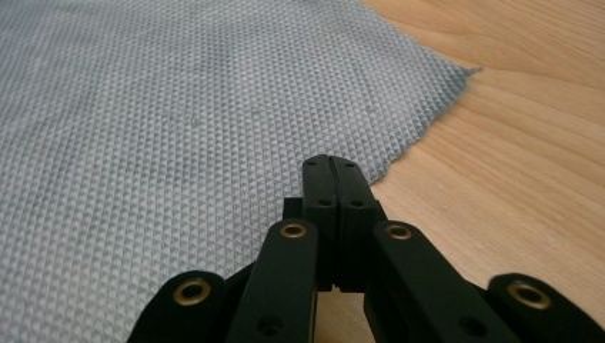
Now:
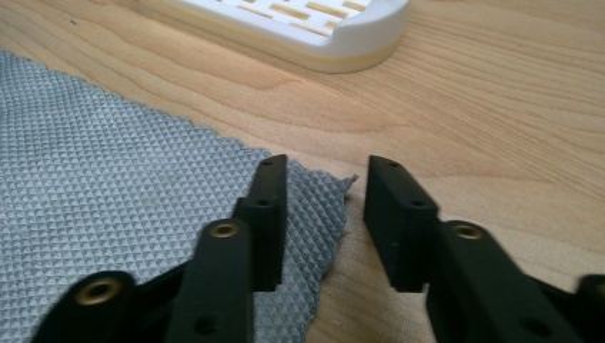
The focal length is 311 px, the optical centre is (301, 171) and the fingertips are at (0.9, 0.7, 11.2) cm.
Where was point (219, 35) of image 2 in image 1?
out of view
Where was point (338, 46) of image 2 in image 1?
out of view
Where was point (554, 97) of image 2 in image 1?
out of view
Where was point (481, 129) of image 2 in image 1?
[545, 47]
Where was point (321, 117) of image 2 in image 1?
[416, 19]
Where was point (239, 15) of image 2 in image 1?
out of view
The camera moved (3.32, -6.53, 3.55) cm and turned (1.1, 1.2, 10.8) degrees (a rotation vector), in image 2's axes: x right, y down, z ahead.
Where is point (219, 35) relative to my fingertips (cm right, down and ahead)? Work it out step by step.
Match in image 1: out of view, so can't triangulate
Depth by eye ≈ 16.2 cm
Right of the camera = (x − centre x) × depth ÷ focal length = (219 − 301) × 16.2 ÷ 311 = -4.3 cm
Down from the camera = (y − centre y) × depth ÷ focal length = (35 − 171) × 16.2 ÷ 311 = -7.1 cm
Offset = (right, down, depth) − fingertips = (-4.3, -7.1, 16.2) − (0.9, 0.7, 11.2) = (-5.2, -7.8, 5.0) cm
If I closed now, would that point be between the fingertips? no
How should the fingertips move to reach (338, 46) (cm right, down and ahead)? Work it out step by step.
Match in image 1: out of view, so can't triangulate
Depth by eye ≈ 13.2 cm
Right of the camera = (x − centre x) × depth ÷ focal length = (338 − 301) × 13.2 ÷ 311 = 1.6 cm
Down from the camera = (y − centre y) × depth ÷ focal length = (46 − 171) × 13.2 ÷ 311 = -5.3 cm
Offset = (right, down, depth) − fingertips = (1.6, -5.3, 13.2) − (0.9, 0.7, 11.2) = (0.7, -6.0, 2.0) cm
If I closed now, would that point be between the fingertips? no
